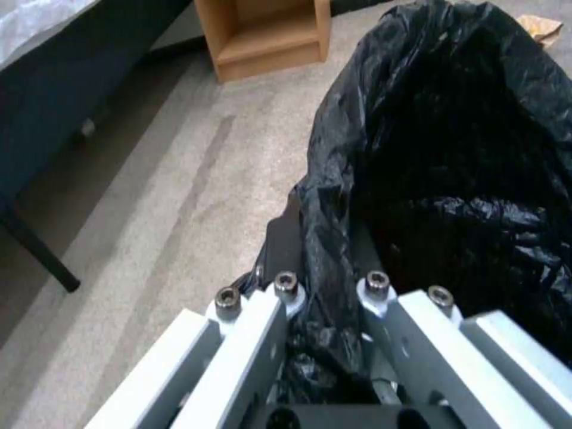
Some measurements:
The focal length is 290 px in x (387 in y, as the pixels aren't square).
Question: Give a pixel on a black bag, and its distance along the optical axis in centimetres.
Answer: (453, 149), 17.7 cm

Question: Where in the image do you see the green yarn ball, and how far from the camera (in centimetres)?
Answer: can't see any green yarn ball

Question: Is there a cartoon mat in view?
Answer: no

